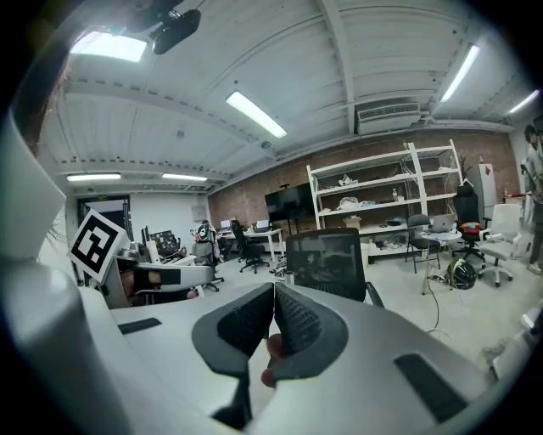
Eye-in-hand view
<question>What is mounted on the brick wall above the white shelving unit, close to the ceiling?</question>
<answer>An air conditioning unit</answer>
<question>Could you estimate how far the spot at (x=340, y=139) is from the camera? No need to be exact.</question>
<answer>around 9 feet</answer>
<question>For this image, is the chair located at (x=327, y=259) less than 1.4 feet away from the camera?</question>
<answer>no</answer>
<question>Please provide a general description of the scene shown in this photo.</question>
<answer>The photo shows a bright indoor workspace seen through a wide-angle lens, with a pair of dark gripper fingers in the foreground. Desks, several chairs and a white shelving unit stand on a pale floor. The ceiling is white with long lights, and a brown brick wall runs along the back.</answer>
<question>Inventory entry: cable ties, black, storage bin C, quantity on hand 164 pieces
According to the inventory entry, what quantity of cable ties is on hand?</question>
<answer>164 pieces</answer>
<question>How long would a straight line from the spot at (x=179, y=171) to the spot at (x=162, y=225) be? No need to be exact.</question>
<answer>around 8 feet</answer>
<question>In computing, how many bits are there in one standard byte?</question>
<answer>Eight bits</answer>
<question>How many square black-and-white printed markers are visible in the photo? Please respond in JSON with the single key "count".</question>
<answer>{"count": 1}</answer>
